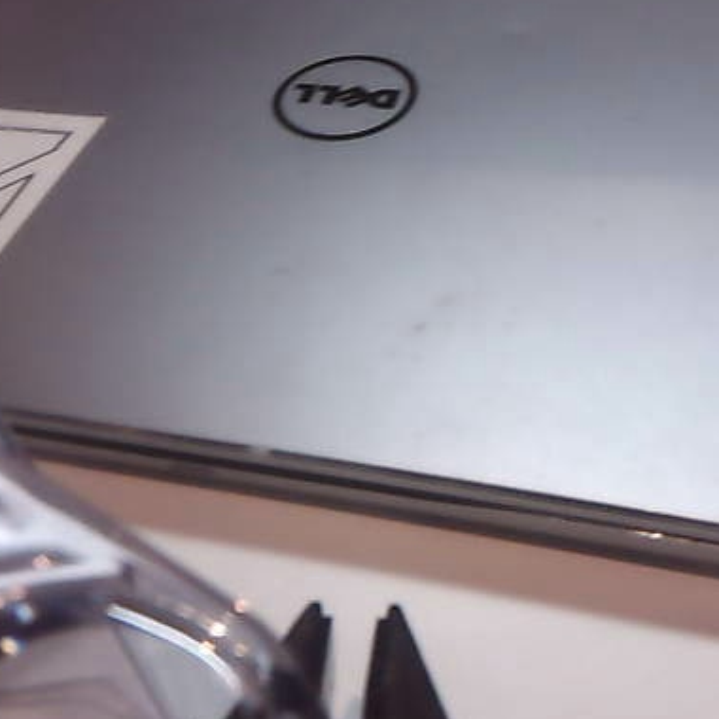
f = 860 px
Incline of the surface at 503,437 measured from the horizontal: 0 deg
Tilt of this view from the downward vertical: 40 deg
